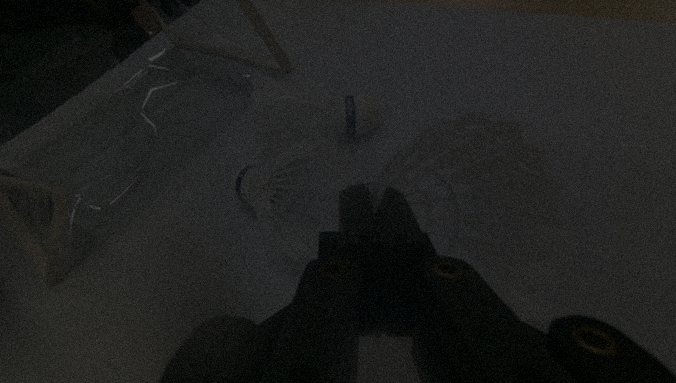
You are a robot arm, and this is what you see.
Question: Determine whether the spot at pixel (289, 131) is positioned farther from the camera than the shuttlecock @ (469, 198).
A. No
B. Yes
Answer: B

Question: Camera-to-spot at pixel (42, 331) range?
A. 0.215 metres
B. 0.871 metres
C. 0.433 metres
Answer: A

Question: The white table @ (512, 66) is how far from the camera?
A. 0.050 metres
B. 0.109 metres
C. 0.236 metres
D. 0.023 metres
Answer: C

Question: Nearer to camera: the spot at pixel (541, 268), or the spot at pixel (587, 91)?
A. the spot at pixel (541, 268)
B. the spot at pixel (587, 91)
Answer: A

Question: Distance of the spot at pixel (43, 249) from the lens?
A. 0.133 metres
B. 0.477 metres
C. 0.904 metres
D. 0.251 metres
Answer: D

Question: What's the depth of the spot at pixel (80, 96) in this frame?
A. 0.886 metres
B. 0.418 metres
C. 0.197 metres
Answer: B

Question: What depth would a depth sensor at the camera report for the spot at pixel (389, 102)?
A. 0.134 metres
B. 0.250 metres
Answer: B

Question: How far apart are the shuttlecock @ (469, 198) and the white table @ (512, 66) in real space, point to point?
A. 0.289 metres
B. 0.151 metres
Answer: B

